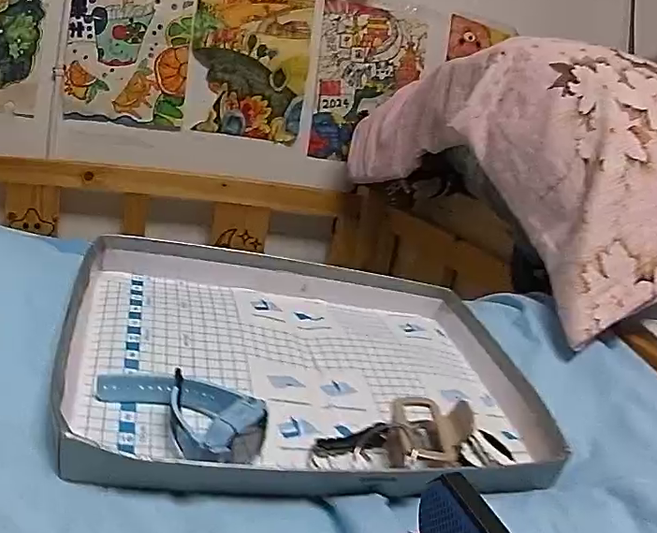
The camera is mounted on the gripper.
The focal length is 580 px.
The grey tray at (88,316) and the pink floral cloth at (603,166) sit about 54.1 centimeters from each other.
The wooden bed rail at (98,178) and the blue watch at (217,424) sit about 95.3 centimeters from each other.
The surface at (539,285) and the surface at (416,7) sit about 81.3 centimeters from each other.
The surface at (7,194) and the surface at (501,64) sit about 97.5 centimeters from each other.
The surface at (251,2) and the surface at (332,188) sit about 45.1 centimeters from each other.
The grey tray at (88,316) sits 40.0 centimeters from the camera.
